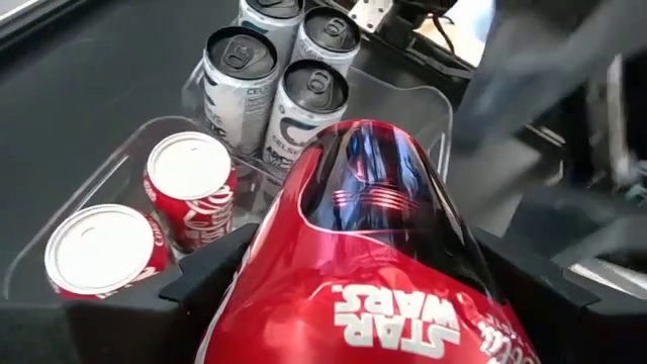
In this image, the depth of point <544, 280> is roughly 2.7 in.
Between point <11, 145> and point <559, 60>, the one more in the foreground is point <559, 60>.
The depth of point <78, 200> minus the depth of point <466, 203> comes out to -5.8 in.
